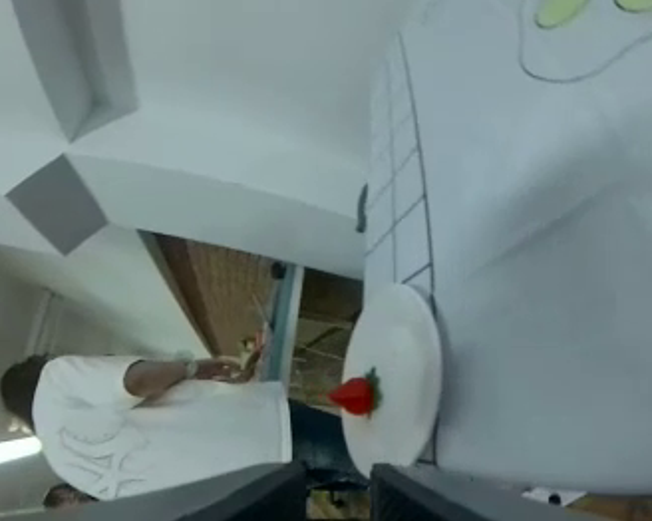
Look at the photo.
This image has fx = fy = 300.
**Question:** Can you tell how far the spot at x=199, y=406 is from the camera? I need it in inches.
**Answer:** 21.0

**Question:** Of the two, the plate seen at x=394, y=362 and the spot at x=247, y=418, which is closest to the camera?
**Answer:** plate seen at x=394, y=362

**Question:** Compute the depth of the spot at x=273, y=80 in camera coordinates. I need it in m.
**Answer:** 0.682

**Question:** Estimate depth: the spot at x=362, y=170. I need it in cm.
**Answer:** 87.9

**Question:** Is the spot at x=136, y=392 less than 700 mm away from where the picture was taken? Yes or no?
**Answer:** Yes

